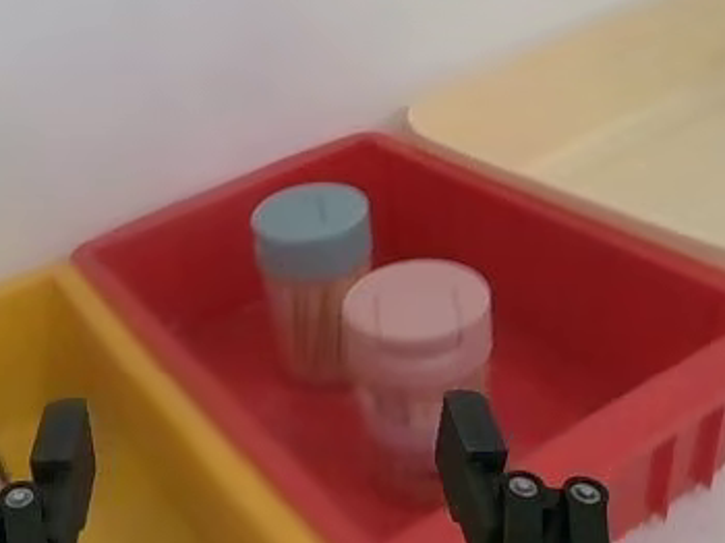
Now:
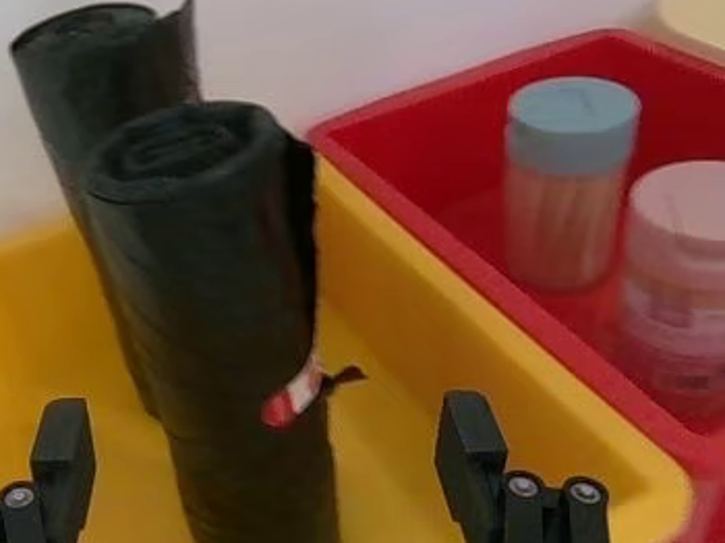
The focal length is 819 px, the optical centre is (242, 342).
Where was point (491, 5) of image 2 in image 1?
[250, 119]
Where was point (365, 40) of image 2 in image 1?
[124, 161]
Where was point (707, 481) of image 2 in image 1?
out of view
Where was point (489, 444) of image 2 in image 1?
on the gripper
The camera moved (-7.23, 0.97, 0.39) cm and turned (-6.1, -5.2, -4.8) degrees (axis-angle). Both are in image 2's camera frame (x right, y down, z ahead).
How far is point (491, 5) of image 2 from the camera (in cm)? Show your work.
Same point in image 1: (250, 119)
Lens distortion: small
With the camera's turn undone = (250, 119) rotated by (6.1, 5.2, 4.8) degrees = (349, 25)
Parallax in x = 349 - 491 = -142 px
Pixels from centre = 349 - 242 = 107 px
Depth = (focal length · move right - pixels from centre · move ahead) / parallax = (819 · (-7.23) - 107 · 0.39) / (-142) = (-5921.37 - 41.73) / (-142) = -5963.1 / (-142) = 42.0 cm
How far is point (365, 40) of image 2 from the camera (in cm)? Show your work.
Same point in image 1: (124, 161)
Lens distortion: small
With the camera's turn undone = (124, 161) rotated by (6.1, 5.2, 4.8) degrees = (216, 62)
Parallax in x = 216 - 365 = -149 px
Pixels from centre = 216 - 242 = -26 px
Depth = (focal length · move right - pixels from centre · move ahead) / parallax = (819 · (-7.23) - (-26) · 0.39) / (-149) = (-5921.37 - (-10.14)) / (-149) = -5911.23 / (-149) = 39.7 cm
